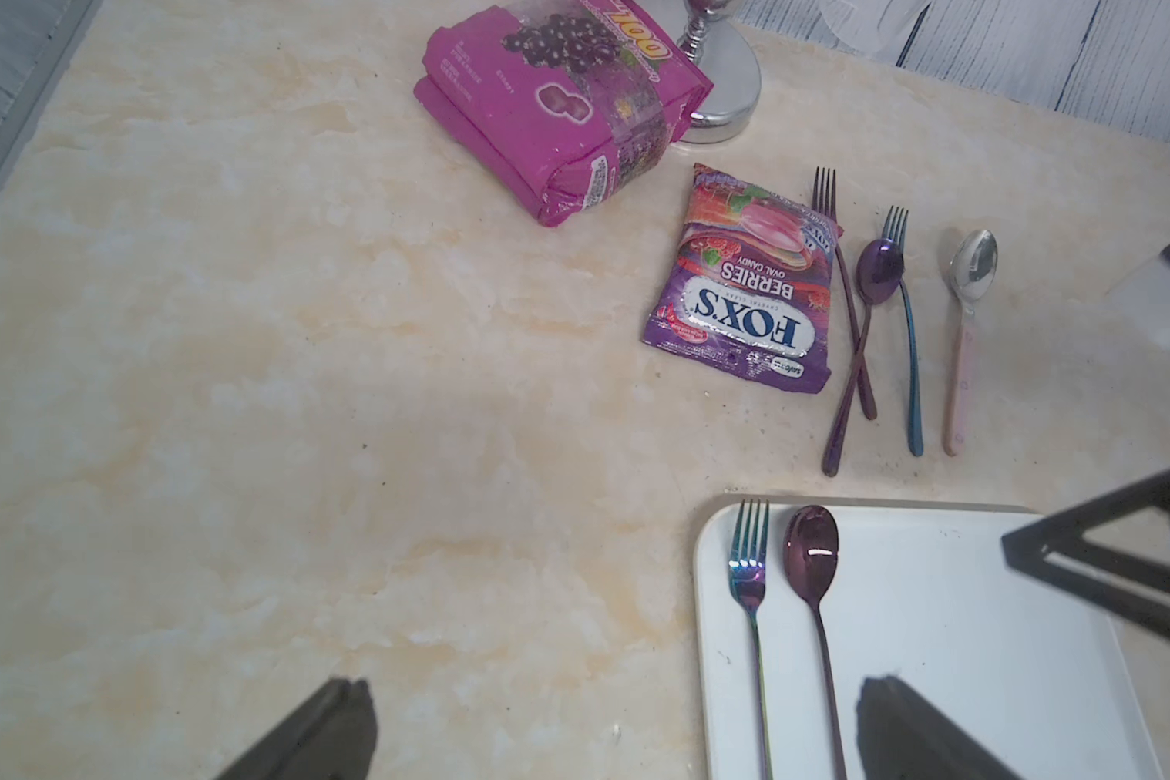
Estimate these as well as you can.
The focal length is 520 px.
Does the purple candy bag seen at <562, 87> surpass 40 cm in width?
No
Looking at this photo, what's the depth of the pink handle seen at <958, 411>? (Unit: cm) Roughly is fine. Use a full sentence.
By my estimate, the pink handle seen at <958, 411> is 40 cm from the camera.
